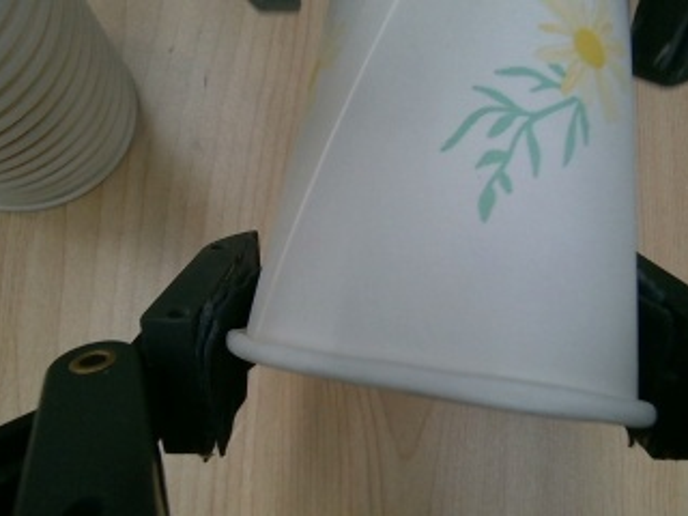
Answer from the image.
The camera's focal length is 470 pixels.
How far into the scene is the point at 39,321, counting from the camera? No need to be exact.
16 cm
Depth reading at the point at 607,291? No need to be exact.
6 cm
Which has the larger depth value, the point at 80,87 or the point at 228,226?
the point at 228,226
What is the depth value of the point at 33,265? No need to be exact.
16 cm
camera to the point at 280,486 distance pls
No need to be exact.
15 cm
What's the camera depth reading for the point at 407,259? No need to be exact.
6 cm
